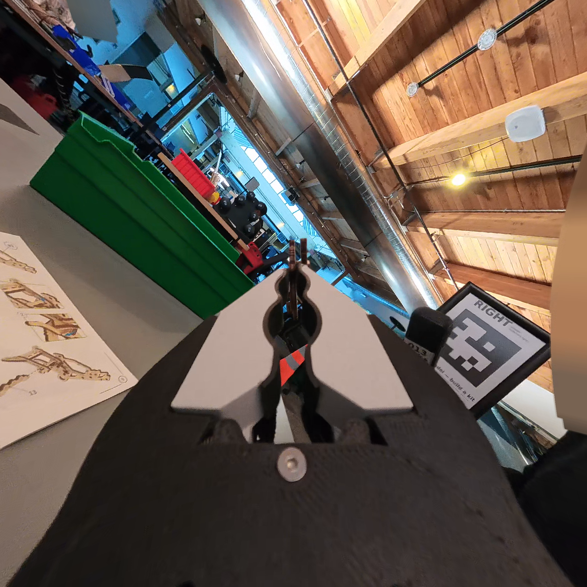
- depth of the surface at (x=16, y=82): 7.0 feet
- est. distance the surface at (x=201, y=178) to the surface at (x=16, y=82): 7.3 feet
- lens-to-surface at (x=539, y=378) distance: 13.6 feet
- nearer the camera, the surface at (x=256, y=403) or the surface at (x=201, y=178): the surface at (x=256, y=403)
